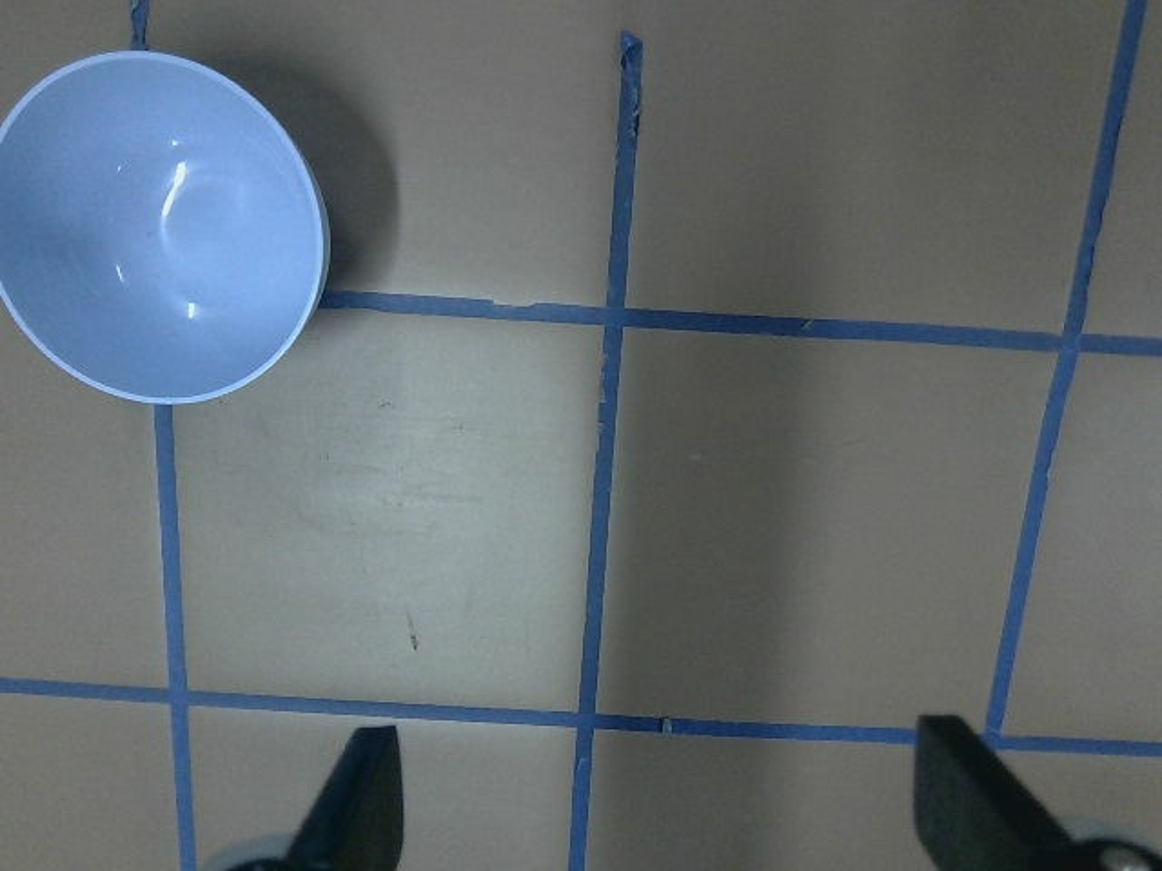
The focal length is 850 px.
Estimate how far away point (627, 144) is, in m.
0.460
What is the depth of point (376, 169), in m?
0.464
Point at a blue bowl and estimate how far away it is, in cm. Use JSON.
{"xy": [167, 244], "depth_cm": 45.9}
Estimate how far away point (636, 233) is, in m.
0.473
